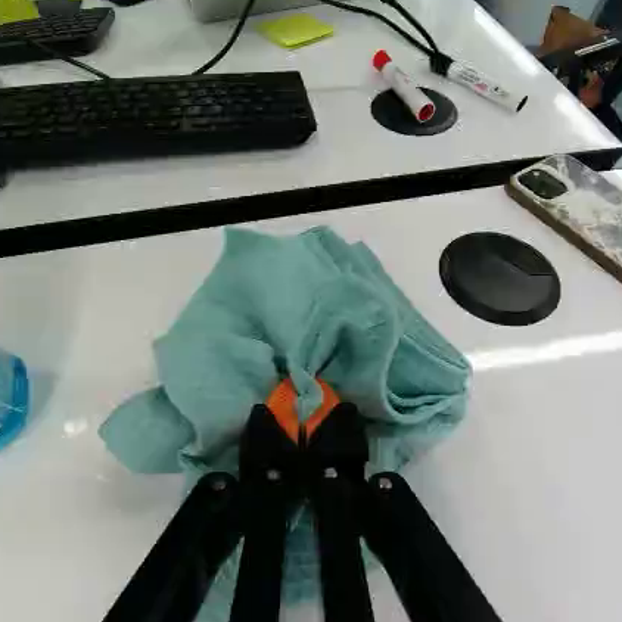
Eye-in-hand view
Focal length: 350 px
3D distance between the phone and the black round cap (cm) ... 11.6
the black round cap est. width (cm) ... 9.1
distant one of the keyboard, the green towel ... keyboard
range the keyboard to the green towel (cm) ... 29.5
